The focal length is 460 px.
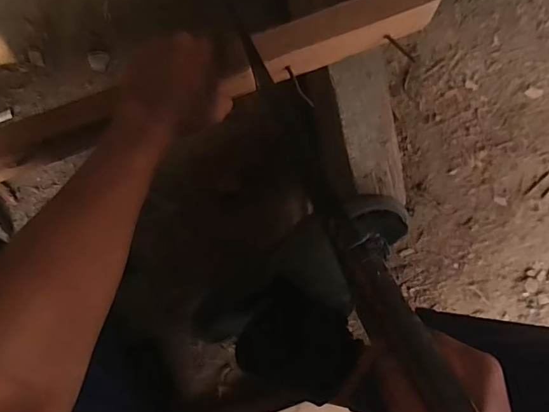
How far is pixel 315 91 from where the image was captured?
52.8cm

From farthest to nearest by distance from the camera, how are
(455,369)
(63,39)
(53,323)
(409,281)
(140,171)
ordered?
(409,281) → (63,39) → (140,171) → (455,369) → (53,323)

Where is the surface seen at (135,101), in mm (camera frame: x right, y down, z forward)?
(-106, -79, 346)

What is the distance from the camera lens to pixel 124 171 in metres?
0.302

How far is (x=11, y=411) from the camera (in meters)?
0.167

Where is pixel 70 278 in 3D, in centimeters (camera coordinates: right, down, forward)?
(-10.8, 3.8, 23.2)

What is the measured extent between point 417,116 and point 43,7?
1.486 ft

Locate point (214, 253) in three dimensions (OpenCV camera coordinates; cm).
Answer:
(-7.2, 5.6, 53.5)

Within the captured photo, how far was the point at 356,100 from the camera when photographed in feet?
1.526

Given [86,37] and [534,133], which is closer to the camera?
[86,37]

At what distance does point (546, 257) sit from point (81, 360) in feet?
1.978

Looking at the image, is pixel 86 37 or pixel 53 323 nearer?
pixel 53 323

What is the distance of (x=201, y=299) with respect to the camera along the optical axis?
52.3 cm

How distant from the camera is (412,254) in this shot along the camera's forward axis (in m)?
0.591

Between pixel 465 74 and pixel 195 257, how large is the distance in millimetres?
400

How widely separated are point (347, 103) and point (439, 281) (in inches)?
10.93

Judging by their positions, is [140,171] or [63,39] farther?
[63,39]

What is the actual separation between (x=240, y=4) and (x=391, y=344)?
44.2cm

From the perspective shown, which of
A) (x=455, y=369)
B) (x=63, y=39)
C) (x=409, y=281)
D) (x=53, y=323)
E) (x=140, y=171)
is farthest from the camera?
(x=409, y=281)

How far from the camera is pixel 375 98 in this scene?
0.466 metres

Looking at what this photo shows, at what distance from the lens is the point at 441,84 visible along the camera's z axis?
59.7 centimetres

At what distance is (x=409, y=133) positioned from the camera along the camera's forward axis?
23.42 inches
